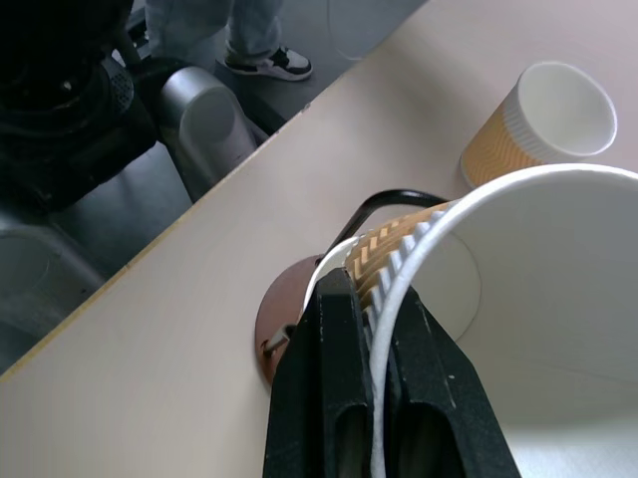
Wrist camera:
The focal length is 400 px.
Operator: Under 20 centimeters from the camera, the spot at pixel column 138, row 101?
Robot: no
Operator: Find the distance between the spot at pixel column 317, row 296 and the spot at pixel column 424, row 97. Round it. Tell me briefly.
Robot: The distance is about 31 centimeters.
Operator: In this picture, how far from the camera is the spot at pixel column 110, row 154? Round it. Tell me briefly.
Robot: Looks like 39 centimeters.
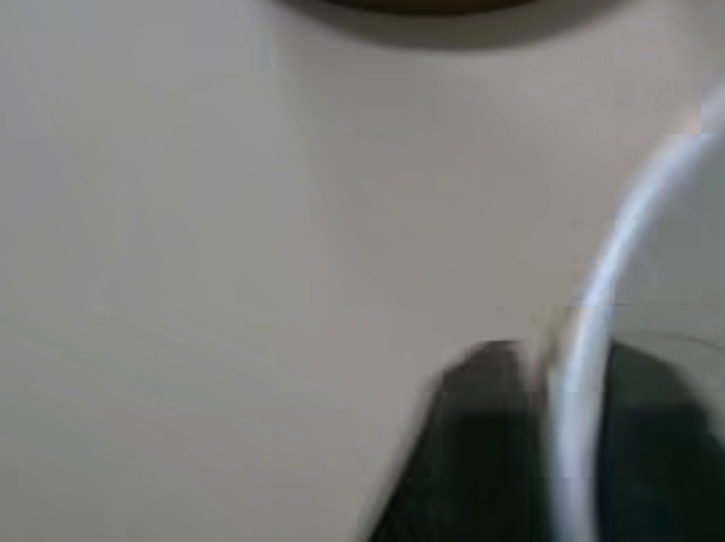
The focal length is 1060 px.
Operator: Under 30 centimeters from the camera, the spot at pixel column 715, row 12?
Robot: yes
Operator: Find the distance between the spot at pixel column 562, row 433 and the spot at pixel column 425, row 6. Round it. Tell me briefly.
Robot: The distance is about 11 centimeters.
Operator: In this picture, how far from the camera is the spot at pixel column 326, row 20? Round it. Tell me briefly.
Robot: Looks like 17 centimeters.
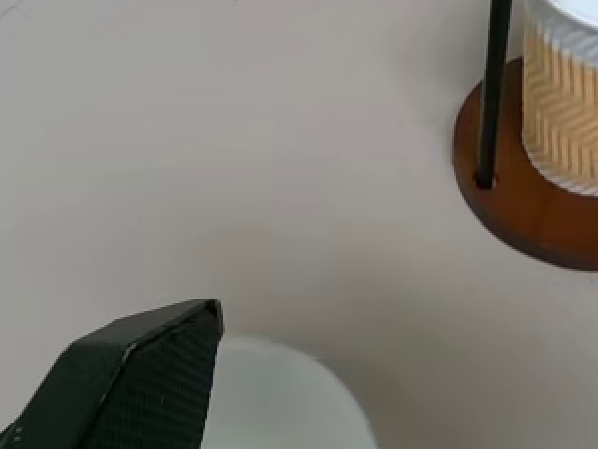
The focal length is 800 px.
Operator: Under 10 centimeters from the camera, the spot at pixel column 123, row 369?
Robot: yes
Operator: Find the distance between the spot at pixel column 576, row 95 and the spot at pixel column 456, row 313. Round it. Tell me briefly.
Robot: The distance is about 9 centimeters.
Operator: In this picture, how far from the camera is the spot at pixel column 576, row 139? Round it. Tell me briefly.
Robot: Looks like 26 centimeters.
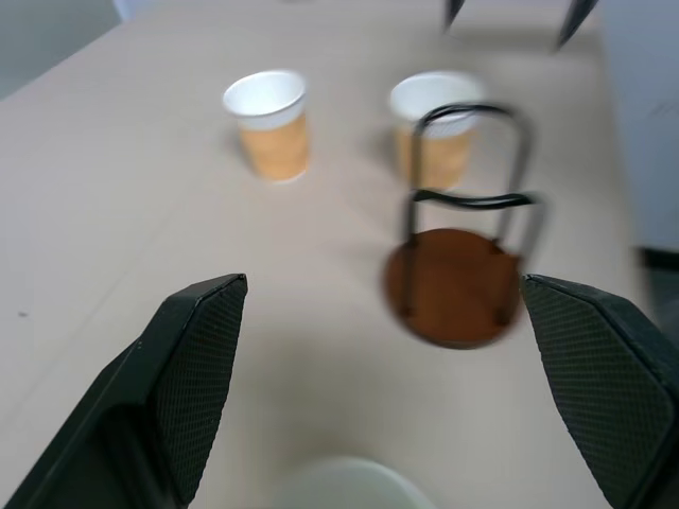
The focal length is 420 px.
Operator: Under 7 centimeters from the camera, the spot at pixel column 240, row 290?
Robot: no
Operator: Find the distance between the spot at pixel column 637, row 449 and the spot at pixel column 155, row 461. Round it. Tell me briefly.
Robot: The distance is about 7 centimeters.
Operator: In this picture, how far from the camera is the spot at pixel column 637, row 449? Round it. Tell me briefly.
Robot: Looks like 6 centimeters.
